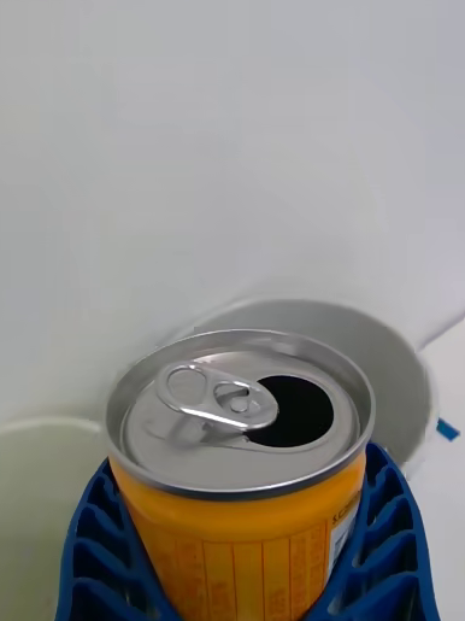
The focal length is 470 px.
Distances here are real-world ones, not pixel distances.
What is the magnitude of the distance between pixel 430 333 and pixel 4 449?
1.847 ft

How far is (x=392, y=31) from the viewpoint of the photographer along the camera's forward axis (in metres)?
0.389

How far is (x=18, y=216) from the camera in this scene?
293mm

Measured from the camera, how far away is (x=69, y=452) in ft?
1.106

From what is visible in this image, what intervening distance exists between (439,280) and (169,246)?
1.343 ft

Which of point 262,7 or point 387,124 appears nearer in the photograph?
point 262,7

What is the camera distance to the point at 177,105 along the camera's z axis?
1.043ft

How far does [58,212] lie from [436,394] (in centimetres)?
27.7

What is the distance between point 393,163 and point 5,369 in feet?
1.282

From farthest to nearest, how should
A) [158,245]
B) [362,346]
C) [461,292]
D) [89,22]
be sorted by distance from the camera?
[461,292] → [362,346] → [158,245] → [89,22]

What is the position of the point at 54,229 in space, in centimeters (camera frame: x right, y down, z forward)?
(-11.5, -5.3, 30.8)

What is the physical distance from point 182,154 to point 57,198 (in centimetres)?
9.2

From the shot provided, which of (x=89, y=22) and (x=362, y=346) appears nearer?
(x=89, y=22)

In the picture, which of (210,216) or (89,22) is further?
(210,216)

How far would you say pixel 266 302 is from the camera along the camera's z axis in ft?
1.377

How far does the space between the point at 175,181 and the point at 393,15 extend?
23.9 centimetres

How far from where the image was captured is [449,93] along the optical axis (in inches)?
18.17

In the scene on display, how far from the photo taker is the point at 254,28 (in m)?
0.322

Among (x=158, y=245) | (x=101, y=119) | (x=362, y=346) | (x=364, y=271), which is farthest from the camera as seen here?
(x=364, y=271)

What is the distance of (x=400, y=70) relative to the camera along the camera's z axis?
0.413 meters

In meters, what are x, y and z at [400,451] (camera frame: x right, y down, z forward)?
(0.111, 0.093, 0.312)

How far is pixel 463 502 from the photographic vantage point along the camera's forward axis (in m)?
0.491

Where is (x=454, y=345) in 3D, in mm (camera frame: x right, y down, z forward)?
(321, 50, 672)
